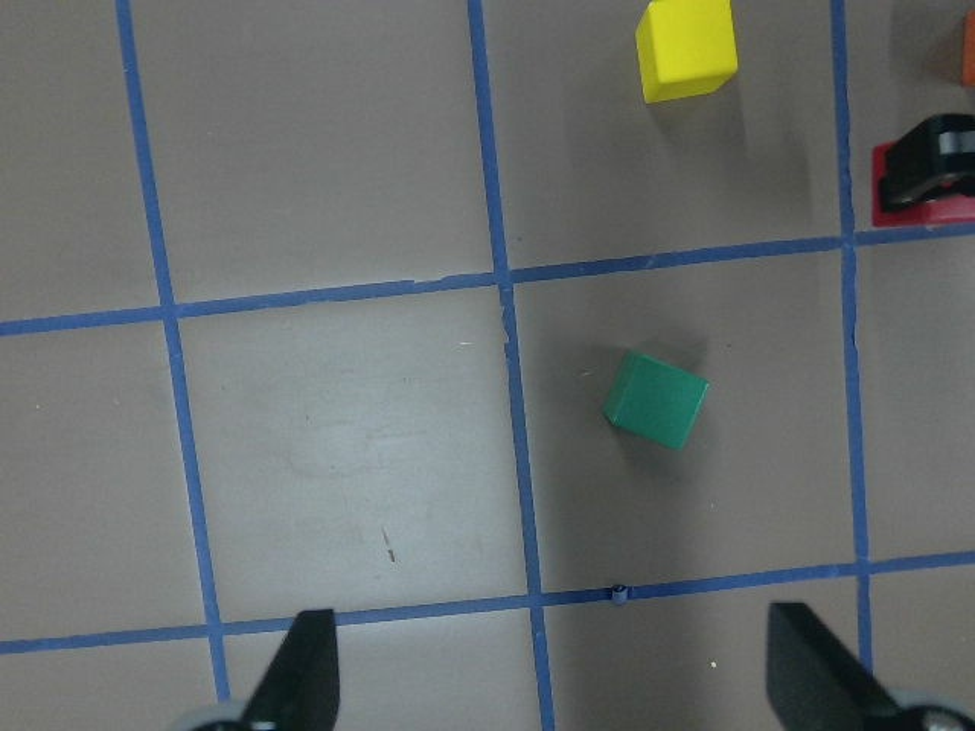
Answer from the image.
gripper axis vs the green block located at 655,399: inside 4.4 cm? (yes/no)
No.

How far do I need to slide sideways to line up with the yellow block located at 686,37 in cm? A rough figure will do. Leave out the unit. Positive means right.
10

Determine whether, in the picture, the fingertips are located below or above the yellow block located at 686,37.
Below.

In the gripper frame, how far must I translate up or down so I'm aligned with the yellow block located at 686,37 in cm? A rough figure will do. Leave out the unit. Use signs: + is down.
-23

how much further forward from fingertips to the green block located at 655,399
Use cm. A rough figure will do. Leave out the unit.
29

